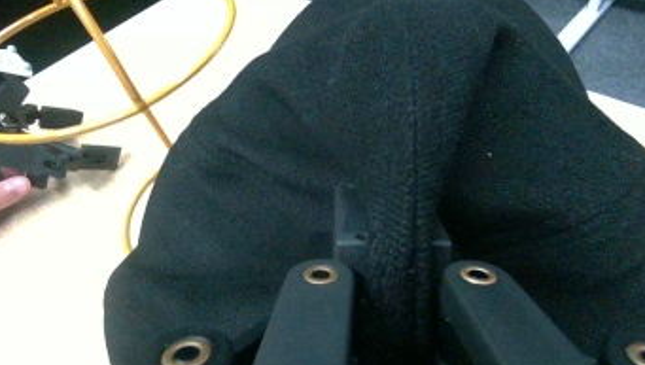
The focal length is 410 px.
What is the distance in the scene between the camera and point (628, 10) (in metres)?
1.45

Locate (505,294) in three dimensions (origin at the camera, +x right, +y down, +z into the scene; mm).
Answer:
(31, 19, 68)

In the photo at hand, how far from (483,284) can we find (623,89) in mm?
1481

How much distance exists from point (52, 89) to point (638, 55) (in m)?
1.59

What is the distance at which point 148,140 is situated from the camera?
0.45 metres

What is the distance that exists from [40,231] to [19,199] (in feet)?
0.11

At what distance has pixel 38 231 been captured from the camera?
393 millimetres

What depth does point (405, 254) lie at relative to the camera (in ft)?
0.26

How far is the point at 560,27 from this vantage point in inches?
56.55

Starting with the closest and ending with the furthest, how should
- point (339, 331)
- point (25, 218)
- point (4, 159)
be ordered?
point (339, 331) → point (4, 159) → point (25, 218)

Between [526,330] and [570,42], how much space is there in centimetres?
157.7

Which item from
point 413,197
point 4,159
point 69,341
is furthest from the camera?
point 4,159

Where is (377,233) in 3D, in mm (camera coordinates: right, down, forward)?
(11, 10, 83)

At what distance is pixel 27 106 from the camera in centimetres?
41.7

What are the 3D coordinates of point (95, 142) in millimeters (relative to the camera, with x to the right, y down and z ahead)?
(-253, -44, 464)

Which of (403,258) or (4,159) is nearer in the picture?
(403,258)

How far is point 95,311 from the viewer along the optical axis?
0.33 m

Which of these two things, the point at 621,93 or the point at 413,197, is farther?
the point at 621,93

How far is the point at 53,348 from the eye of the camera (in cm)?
31.8

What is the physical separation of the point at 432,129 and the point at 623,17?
5.881 ft

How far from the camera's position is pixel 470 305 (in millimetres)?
66

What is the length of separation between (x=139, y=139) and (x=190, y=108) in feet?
0.21

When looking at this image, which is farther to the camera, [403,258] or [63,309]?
[63,309]
